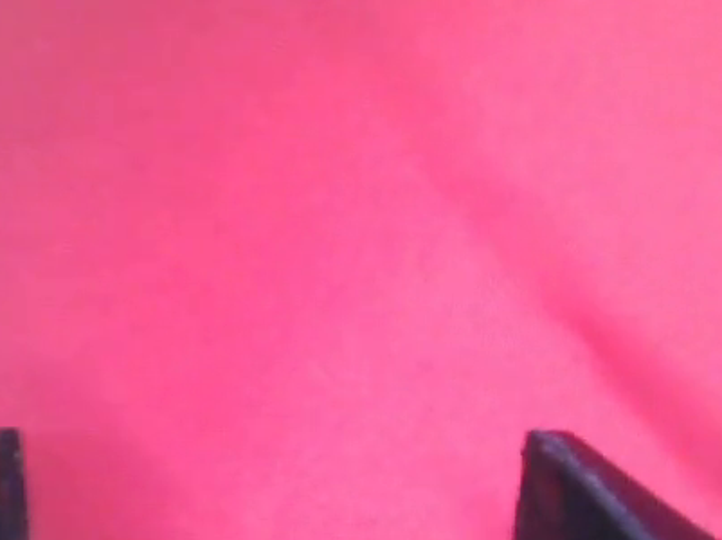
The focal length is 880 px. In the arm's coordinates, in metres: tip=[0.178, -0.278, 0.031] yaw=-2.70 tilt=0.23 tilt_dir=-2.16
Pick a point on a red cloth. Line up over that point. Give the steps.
Red cloth: pixel (290, 189)
Going straight down, the gripper lands at: (236, 392)
Gap right in the picture ~ 0.010 m
Gap up in the picture ~ 0.035 m
Picture right, in the arm's axes = (cos(yaw), sin(yaw)) = (cos(-2.70), sin(-2.70)) = (-0.904, -0.427)
Picture up, in the arm's axes = (-sin(yaw), cos(yaw)) = (0.427, -0.904)
Move = gap right * picture right + gap up * picture up = 0.010 * (-0.904, -0.427) + 0.035 * (0.427, -0.904) = (0.006, -0.036) m
Target = tip + move = (0.178, -0.278) + (0.006, -0.036) = (0.184, -0.314) m
Length of the move = sqrt(0.006**2 + (-0.036)**2) = 0.036 m
Lined up already (within 0.02 m)? 0.036 >= 0.02, so no
